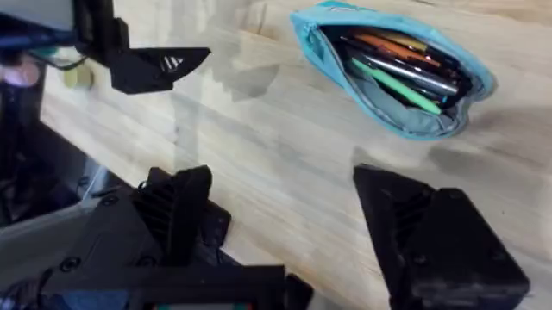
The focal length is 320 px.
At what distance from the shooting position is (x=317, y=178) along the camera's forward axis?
1.478ft

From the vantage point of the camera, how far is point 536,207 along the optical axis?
33.2cm

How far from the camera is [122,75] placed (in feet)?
1.069

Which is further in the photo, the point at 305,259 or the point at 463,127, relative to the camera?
the point at 305,259

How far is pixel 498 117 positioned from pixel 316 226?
261mm

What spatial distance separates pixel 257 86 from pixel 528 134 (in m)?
0.344

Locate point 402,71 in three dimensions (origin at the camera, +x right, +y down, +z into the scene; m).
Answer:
(0.133, -0.087, 0.343)

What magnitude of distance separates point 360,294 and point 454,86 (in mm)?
295

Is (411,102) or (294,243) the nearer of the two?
(411,102)

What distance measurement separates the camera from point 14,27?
0.284 meters

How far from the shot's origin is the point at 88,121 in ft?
2.324

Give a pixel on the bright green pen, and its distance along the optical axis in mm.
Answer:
[398,89], 342 mm

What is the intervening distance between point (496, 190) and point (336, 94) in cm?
21.7

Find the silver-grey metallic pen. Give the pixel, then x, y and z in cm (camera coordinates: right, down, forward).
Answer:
(414, 73), at (14.4, -8.3, 33.8)

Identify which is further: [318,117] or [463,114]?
[318,117]

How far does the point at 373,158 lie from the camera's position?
16.14 inches

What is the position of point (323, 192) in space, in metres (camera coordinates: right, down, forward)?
(0.062, 0.059, 0.447)

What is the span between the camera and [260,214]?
50.3 cm

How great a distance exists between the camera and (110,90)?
0.662m
